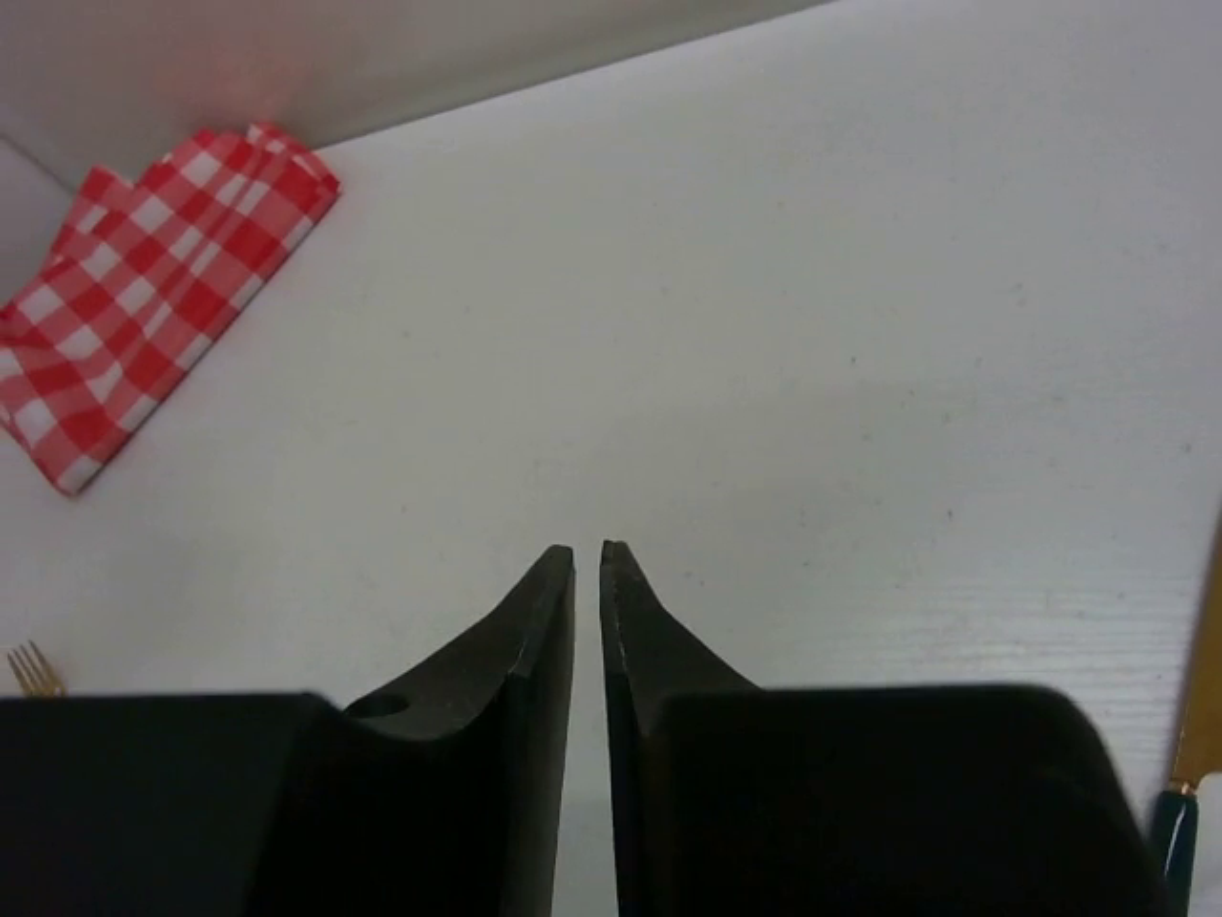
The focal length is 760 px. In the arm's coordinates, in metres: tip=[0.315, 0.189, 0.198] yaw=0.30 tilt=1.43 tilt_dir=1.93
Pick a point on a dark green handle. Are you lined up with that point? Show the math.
Dark green handle: pixel (1173, 835)
Going straight down, the gripper lands at: (775, 736)
Offset right in the image ≈ 0.065 m
Offset up in the image ≈ -0.059 m
Image right, in the arm's axes = (cos(yaw), sin(yaw)) = (cos(0.30), sin(0.30)) = (0.955, 0.296)
Image up, in the arm's axes = (-sin(yaw), cos(yaw)) = (-0.296, 0.955)
Move = offset right × image right + offset up × image up = 0.065 × (0.955, 0.296) + (-0.059) × (-0.296, 0.955) = (0.080, -0.037) m
Goal = tip + move = (0.315, 0.189) + (0.080, -0.037) = (0.395, 0.152) m
Distance to move = √(0.080² + (-0.037)²) = 0.088 m
Lined up (within 0.02 m)? 0.088 ≥ 0.02, so no
